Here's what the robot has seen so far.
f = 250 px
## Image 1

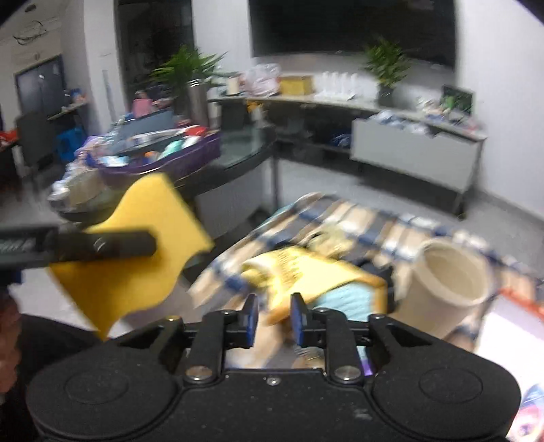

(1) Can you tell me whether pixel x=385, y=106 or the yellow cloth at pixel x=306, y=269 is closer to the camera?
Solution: The yellow cloth at pixel x=306, y=269.
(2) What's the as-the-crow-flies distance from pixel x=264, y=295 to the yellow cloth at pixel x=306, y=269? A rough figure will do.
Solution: ~92 millimetres
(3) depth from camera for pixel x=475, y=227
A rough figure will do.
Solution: It's 990 millimetres away.
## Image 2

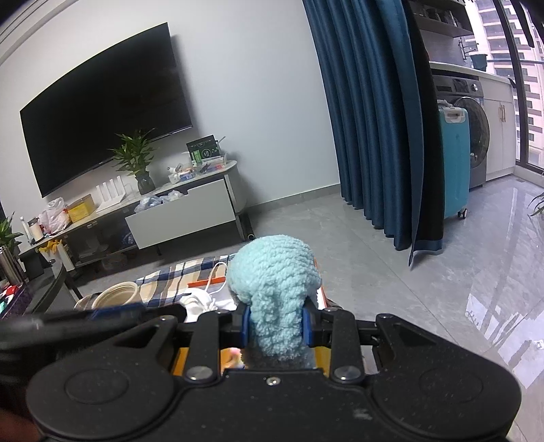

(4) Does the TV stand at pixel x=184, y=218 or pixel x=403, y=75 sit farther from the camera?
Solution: The TV stand at pixel x=184, y=218 is farther.
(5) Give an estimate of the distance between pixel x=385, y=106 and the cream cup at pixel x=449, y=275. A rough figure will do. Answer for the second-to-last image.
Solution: Somewhere around 1219 millimetres.
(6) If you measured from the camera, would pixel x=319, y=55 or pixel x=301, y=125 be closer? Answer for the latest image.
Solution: Pixel x=319, y=55 is nearer.
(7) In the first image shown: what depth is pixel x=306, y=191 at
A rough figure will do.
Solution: Depth: 1320 millimetres.
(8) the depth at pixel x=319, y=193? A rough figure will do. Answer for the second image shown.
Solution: About 1808 millimetres.
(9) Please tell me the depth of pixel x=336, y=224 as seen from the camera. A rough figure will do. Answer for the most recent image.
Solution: That's 1424 millimetres.
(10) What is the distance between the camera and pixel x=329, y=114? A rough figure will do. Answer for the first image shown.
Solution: Pixel x=329, y=114 sits about 1279 millimetres away.
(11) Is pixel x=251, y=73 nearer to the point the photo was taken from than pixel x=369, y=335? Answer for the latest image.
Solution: no
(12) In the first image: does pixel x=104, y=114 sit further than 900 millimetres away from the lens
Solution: yes
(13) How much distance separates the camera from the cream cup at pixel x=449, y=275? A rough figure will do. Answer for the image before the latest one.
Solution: That's 217 millimetres.
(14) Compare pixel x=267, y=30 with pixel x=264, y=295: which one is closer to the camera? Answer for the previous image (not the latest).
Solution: Pixel x=264, y=295, by the look of it.
